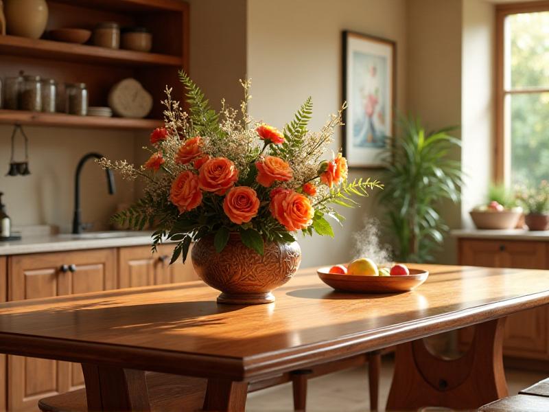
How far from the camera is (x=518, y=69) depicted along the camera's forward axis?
20.1 feet

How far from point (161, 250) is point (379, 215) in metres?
1.99

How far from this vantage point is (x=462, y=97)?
589cm

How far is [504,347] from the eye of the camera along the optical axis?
5.49 meters

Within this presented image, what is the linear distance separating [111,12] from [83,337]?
3.48 meters

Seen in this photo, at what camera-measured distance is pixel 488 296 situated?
260 cm

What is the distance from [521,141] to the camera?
241 inches

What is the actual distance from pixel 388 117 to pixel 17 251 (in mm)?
3043

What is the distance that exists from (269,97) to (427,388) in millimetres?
2053

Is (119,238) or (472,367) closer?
(472,367)

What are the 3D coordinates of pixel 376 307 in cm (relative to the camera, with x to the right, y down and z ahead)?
(28, 28, 235)

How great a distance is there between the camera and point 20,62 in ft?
14.7

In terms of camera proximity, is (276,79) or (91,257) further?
(276,79)

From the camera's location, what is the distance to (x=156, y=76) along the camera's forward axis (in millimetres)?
5062

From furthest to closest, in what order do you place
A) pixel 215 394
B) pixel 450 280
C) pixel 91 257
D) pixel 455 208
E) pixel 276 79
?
1. pixel 455 208
2. pixel 276 79
3. pixel 91 257
4. pixel 450 280
5. pixel 215 394

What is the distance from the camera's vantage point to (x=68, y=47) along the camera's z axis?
14.2 feet

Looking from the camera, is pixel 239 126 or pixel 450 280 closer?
pixel 239 126

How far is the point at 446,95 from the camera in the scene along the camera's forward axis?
5.98 metres

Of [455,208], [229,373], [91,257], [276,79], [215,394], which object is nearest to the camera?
[229,373]

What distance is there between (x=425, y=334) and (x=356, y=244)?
11.5ft

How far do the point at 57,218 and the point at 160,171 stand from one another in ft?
7.67

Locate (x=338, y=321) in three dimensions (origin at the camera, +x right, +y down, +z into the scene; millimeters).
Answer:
(158, 286, 2086)

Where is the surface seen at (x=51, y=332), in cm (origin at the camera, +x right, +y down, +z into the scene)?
(-52, 29, 195)
